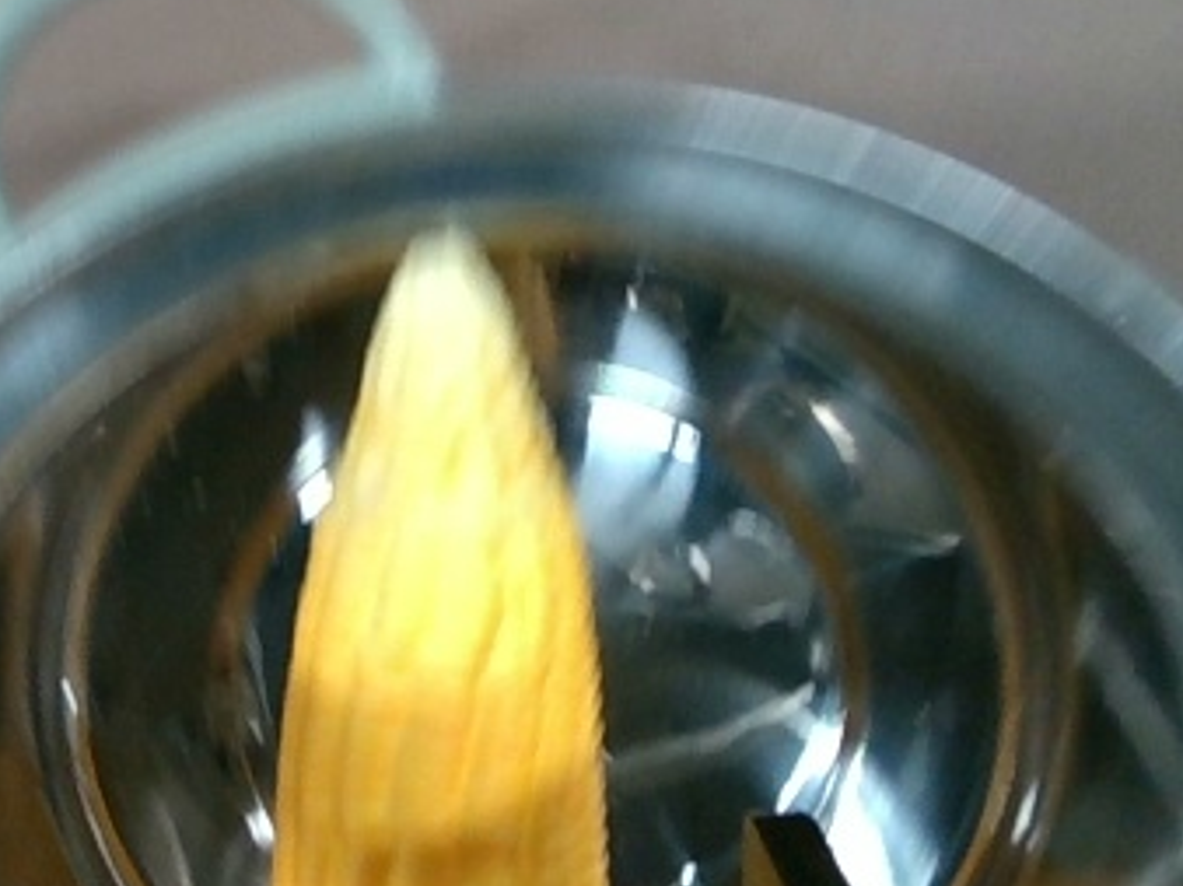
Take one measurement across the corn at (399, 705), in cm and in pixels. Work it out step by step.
Physical span ≈ 4.2 cm
Edge pixels: (285, 705), (596, 705)
Span in pixels = 596 - 285 = 311 px
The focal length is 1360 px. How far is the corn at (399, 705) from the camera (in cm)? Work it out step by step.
Depth = focal length · physical span / span in pixels = 1360 · 4.2 / 311 = 18.4 cm
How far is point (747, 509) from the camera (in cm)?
28.3
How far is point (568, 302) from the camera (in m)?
0.275
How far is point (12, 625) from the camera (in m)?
0.236
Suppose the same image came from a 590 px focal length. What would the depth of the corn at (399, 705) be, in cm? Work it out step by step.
Depth = focal length · physical span / span in pixels = 590 · 4.2 / 311 = 8.0 cm
